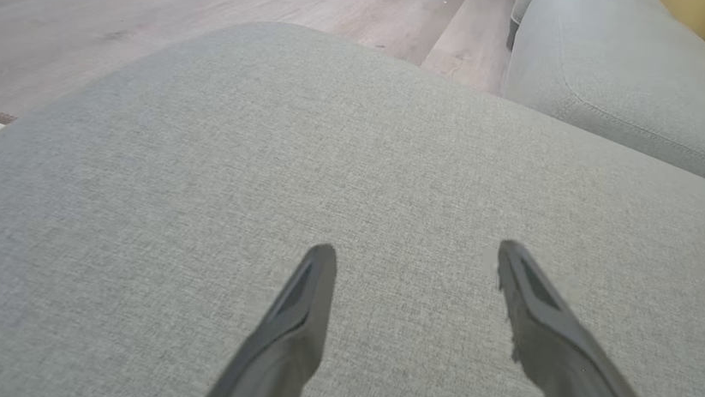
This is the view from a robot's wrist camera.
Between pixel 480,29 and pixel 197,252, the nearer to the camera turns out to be pixel 197,252.
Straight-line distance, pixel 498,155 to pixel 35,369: 0.290 m.
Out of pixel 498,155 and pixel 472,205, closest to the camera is pixel 472,205.
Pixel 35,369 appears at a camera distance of 0.164 m.
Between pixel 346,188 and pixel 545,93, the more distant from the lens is pixel 545,93.
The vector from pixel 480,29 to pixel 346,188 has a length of 1.819 m.
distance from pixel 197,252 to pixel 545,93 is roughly 0.621 m
